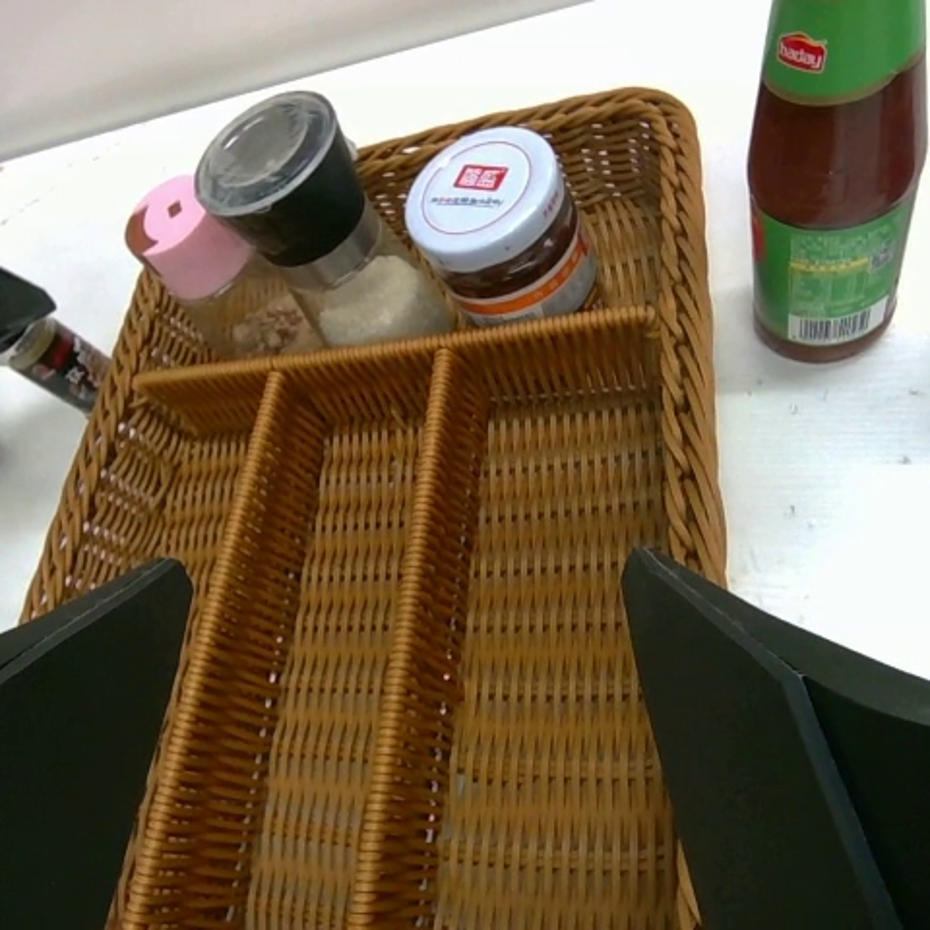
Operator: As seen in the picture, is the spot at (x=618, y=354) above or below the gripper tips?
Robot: Above.
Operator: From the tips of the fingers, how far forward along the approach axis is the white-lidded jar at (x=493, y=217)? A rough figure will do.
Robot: About 0.17 metres.
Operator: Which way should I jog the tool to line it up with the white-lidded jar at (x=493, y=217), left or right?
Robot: Right.
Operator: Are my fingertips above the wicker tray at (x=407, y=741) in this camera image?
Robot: Yes.
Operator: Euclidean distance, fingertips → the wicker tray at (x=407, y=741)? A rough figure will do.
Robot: About 0.13 metres.
